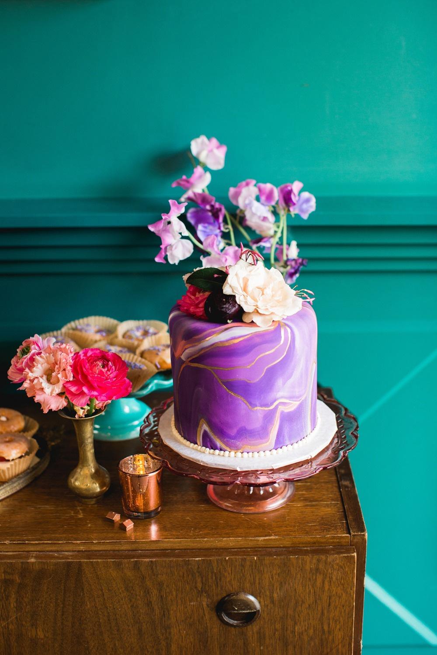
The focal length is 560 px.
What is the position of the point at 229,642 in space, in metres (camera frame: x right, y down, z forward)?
(0.02, 0.48, 0.85)

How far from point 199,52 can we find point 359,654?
1.19 meters

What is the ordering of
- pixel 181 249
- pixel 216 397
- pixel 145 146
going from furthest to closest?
pixel 145 146 > pixel 181 249 > pixel 216 397

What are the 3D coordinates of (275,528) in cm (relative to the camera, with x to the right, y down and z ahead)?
(9, 30, 84)

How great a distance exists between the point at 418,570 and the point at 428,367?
55 cm

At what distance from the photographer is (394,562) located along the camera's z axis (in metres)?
1.45

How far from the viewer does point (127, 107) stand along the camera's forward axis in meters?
1.24

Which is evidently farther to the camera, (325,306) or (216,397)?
(325,306)

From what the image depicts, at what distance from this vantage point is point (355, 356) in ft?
4.42

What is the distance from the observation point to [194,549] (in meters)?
0.82

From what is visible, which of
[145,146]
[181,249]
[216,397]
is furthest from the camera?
[145,146]

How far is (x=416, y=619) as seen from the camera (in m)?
1.48

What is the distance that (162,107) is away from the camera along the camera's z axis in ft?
4.05

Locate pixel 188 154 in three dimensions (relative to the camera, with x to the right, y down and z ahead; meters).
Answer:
(-0.07, -0.39, 1.25)

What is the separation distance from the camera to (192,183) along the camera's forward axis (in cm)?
117

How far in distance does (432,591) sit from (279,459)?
3.13 feet

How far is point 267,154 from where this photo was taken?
1251mm

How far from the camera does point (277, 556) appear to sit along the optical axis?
0.82 meters

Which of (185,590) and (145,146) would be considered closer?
(185,590)

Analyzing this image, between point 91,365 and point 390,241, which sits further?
point 390,241

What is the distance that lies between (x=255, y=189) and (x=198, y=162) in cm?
18

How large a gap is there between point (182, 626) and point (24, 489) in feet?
1.12

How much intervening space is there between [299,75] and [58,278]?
709 millimetres
